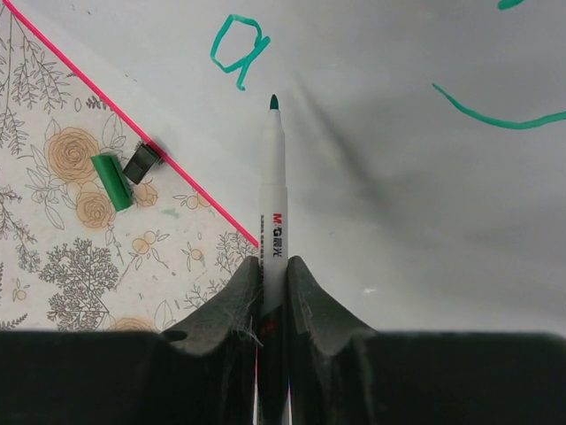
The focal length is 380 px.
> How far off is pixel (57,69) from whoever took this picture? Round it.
10 in
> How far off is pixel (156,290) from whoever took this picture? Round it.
11 in
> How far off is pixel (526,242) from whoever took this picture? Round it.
11 in
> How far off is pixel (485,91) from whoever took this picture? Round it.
11 in
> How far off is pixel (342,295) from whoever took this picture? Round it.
12 in
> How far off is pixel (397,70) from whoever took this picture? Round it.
11 in
